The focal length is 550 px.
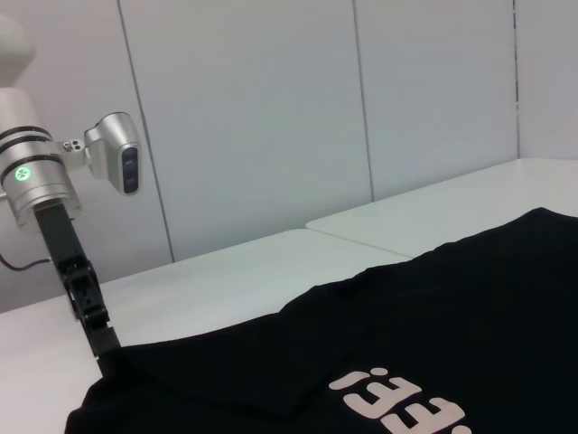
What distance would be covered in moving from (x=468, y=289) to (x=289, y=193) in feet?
1.506

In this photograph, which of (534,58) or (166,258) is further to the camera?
(534,58)

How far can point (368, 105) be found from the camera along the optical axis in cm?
102.4

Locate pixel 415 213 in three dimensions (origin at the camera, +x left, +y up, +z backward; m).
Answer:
(-0.205, 0.007, -0.922)

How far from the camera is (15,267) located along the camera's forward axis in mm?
815

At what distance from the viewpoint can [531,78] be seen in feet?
3.779

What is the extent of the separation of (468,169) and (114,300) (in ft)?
2.566

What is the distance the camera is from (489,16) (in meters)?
1.110

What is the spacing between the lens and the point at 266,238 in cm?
91.7

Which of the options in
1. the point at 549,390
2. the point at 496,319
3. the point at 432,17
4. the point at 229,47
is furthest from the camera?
the point at 432,17

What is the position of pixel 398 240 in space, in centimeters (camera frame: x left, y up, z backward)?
(-15.1, -3.3, -79.2)

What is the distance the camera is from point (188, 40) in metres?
0.857

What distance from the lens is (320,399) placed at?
428 mm

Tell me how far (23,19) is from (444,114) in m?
0.764

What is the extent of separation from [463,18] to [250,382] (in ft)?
2.935

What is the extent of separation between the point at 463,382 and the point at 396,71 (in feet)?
2.416

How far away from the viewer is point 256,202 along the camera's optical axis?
96.3 centimetres

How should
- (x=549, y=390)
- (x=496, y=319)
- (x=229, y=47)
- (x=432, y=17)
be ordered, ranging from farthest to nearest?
(x=432, y=17) → (x=229, y=47) → (x=496, y=319) → (x=549, y=390)

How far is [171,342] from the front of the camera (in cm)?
55.6

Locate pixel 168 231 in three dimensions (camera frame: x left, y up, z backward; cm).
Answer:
(20.8, -2.3, -90.5)

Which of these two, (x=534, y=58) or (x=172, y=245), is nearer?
(x=172, y=245)

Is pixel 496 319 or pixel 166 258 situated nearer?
pixel 496 319

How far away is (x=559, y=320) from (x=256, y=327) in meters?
0.287
